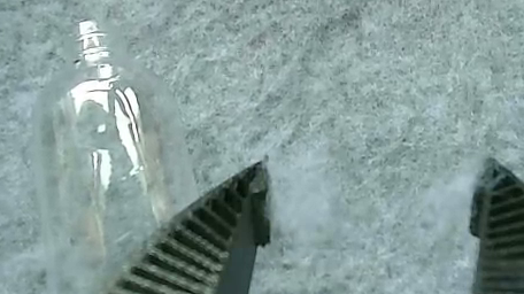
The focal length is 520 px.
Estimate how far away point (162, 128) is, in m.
0.177
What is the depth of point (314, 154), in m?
0.169
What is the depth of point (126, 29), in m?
0.194
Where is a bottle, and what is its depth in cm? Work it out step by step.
Position in the image: (114, 169)
Edges: (37, 174), (189, 159)
Apparent size = sqrt((189 - 37)^2 + (174 - 159)^2) = 153 px
Actual size ≈ 5.1 cm
Distance from the camera = focal length * actual size / apparent size = 520 * 5.1 / 153 = 17.3 cm
